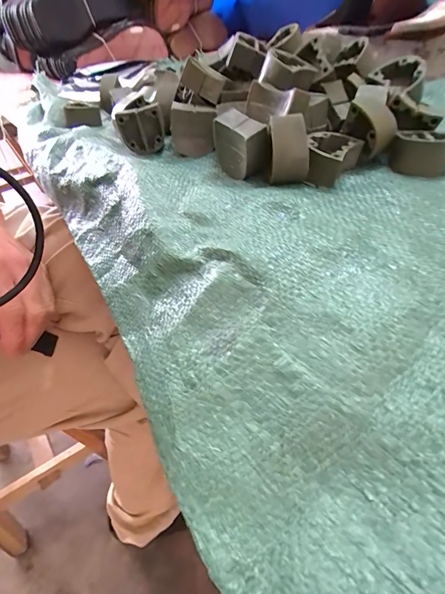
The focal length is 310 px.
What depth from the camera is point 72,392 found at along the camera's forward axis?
0.38m

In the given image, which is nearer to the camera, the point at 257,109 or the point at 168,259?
the point at 168,259

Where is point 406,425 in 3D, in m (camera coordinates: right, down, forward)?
(0.066, 0.046, 0.109)

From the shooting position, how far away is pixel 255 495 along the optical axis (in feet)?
0.37

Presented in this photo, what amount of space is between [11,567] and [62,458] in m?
0.26

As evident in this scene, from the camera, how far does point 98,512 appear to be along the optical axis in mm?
720

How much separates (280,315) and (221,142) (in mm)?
179

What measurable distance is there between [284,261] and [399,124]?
0.613 ft

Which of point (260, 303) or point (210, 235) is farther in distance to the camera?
point (210, 235)

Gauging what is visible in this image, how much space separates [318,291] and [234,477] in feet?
0.30

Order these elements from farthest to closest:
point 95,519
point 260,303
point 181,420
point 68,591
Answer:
1. point 95,519
2. point 68,591
3. point 260,303
4. point 181,420

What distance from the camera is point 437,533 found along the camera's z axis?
0.09 metres

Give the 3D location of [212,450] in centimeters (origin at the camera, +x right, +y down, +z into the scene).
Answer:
(-0.4, 6.3, 12.5)

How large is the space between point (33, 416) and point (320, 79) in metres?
0.48

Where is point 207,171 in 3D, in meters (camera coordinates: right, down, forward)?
(-0.014, -0.114, 0.278)

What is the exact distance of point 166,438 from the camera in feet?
0.43

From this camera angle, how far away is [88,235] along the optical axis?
0.27 metres

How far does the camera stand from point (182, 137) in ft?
0.96

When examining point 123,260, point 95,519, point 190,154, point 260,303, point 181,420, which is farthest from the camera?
point 95,519

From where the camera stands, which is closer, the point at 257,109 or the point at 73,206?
the point at 257,109

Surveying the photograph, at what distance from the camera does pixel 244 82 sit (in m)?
0.31

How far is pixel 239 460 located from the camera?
120 millimetres

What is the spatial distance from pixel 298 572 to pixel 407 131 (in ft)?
0.98
